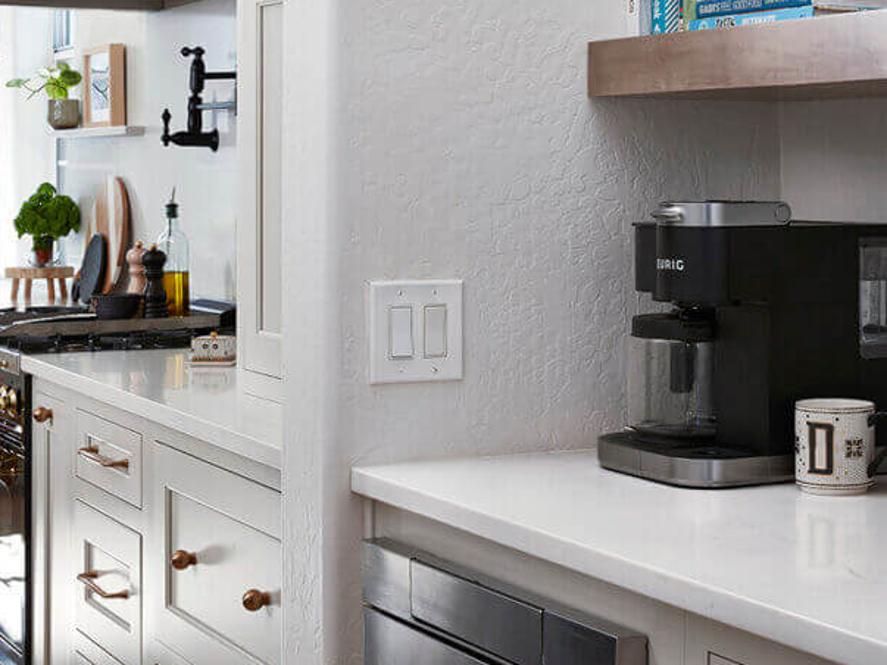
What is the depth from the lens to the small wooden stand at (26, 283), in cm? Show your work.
Edges: (4, 276), (73, 274)
Actual size parallel to the image plane: about 21.9 cm
Apparent size = sqrt((73 - 4)^2 + (276 - 274)^2) = 69 px
Focal length: about 1480 px
Depth = focal length * actual size / apparent size = 1480 * 21.9 / 69 = 469.7 cm
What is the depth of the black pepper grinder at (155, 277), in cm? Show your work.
Edges: (154, 246), (153, 318)
Actual size parallel to the image plane: about 18.2 cm
Apparent size = sqrt((154 - 153)^2 + (318 - 246)^2) = 72 px
Depth = focal length * actual size / apparent size = 1480 * 18.2 / 72 = 374.1 cm
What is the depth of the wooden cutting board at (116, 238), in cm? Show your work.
Edges: (110, 175), (110, 291)
Actual size parallel to the image plane: about 36.3 cm
Apparent size = 291 - 175 = 116 px
Depth = focal length * actual size / apparent size = 1480 * 36.3 / 116 = 463.1 cm
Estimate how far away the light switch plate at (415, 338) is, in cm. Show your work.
Edges: (416, 280), (416, 383)
Actual size parallel to the image plane: about 12.1 cm
Apparent size = 383 - 280 = 103 px
Depth = focal length * actual size / apparent size = 1480 * 12.1 / 103 = 173.9 cm
